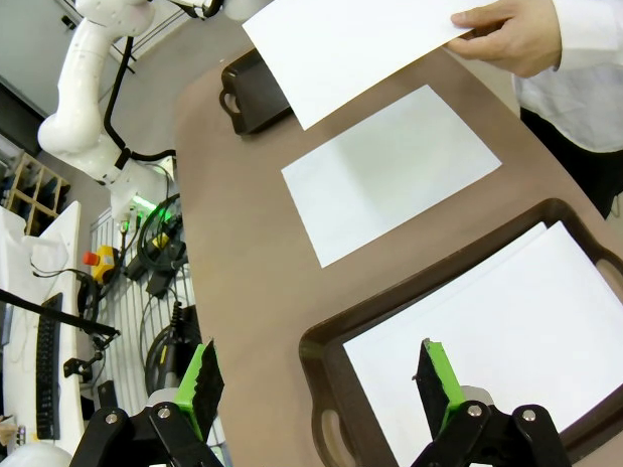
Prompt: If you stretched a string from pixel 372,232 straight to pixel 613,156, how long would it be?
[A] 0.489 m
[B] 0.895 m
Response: [A]

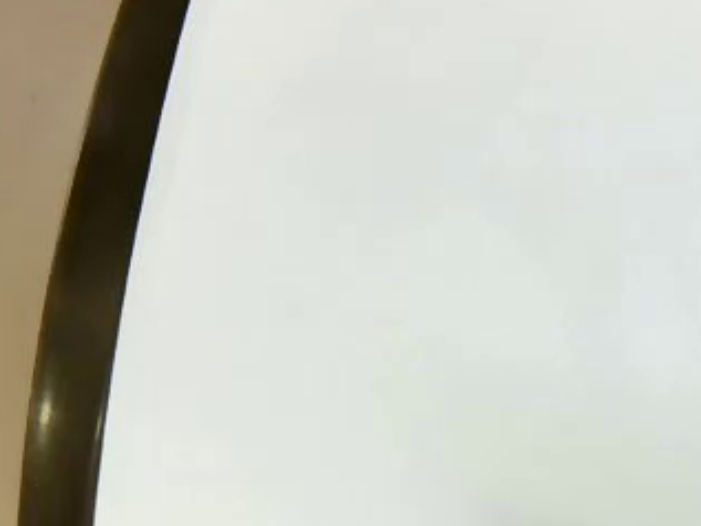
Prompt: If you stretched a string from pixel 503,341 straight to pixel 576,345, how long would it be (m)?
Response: 0.020 m

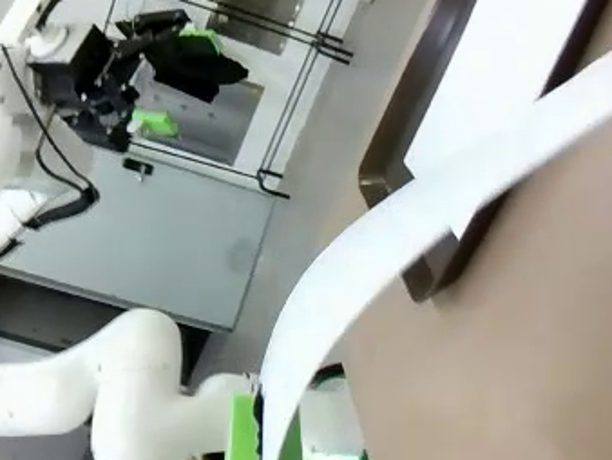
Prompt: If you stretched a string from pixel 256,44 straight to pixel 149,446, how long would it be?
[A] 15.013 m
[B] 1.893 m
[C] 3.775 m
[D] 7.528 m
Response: [C]

